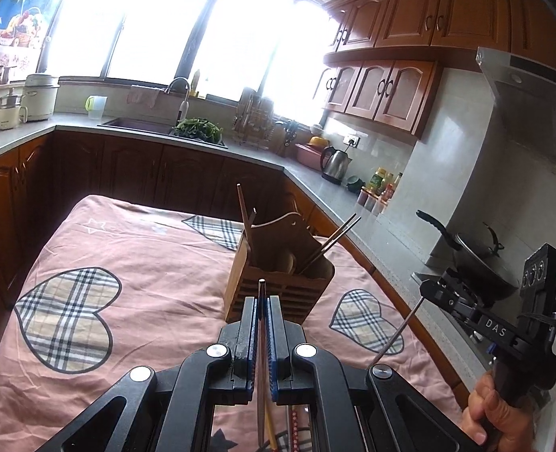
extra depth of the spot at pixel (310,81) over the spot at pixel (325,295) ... 52.1 inches.
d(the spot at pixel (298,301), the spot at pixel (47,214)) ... 63.1 inches.
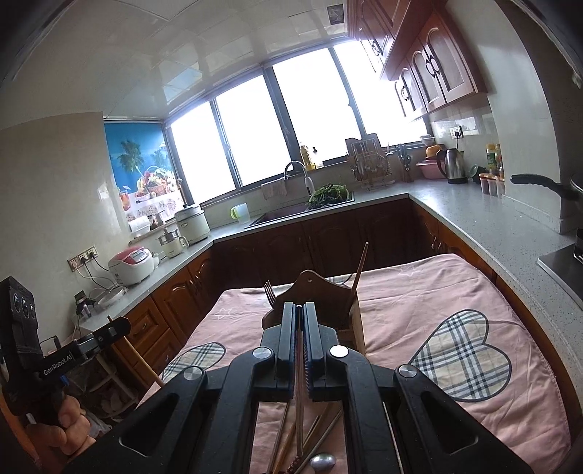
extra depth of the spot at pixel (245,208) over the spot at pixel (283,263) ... 12.2 inches.
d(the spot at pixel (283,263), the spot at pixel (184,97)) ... 81.4 inches.
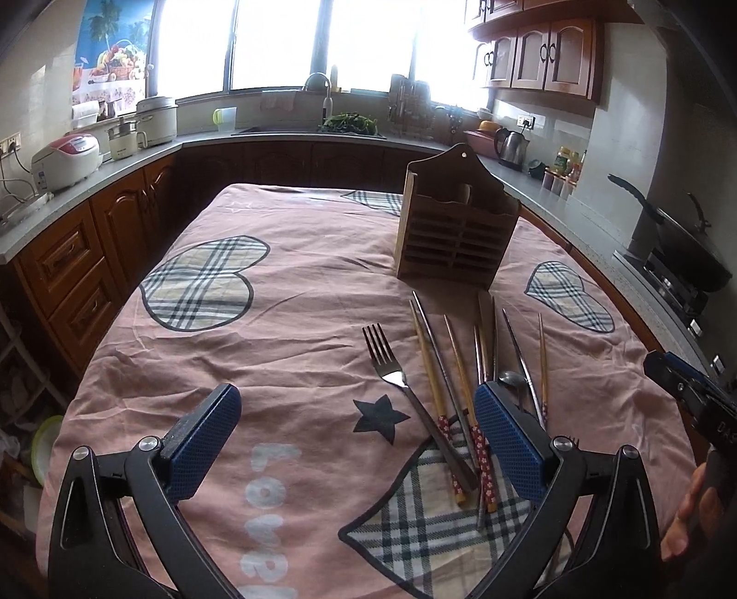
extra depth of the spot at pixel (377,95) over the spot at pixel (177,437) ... 55.4 inches.
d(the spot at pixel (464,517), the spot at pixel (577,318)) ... 14.0 inches.
